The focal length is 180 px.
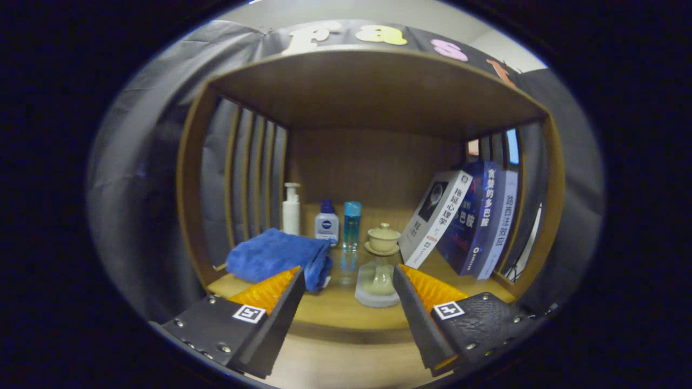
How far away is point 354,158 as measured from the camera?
485 mm

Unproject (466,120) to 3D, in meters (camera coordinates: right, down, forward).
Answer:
(0.256, -0.203, 0.283)

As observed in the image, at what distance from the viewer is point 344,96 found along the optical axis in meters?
0.269

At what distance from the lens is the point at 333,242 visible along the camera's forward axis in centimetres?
44.0

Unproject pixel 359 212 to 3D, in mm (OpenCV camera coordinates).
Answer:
(23, 29, 412)

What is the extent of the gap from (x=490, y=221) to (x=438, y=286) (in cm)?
26.0

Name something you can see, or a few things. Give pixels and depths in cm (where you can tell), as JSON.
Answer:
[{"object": "blue cap", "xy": [326, 206], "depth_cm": 43.5}, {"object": "saucer", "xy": [388, 253], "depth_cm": 39.4}, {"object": "folded blue towel", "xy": [275, 256], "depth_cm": 25.4}, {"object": "glass vessel", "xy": [377, 283]}, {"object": "worktop", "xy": [335, 308], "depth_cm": 21.2}, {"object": "open-fronted wooden cabinet", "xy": [378, 92], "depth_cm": 24.3}]

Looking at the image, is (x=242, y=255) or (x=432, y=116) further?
(x=432, y=116)

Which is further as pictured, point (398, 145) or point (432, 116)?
point (398, 145)

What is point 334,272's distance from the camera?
0.321 metres

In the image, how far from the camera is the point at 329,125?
450mm

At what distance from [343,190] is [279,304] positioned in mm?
433

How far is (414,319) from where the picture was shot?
0.077 meters

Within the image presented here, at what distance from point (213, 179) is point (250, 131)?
1.198 feet

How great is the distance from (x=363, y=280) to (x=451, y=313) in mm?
209

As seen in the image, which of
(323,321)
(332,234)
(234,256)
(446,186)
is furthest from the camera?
(332,234)

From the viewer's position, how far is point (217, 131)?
479mm

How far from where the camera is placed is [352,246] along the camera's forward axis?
0.429 m
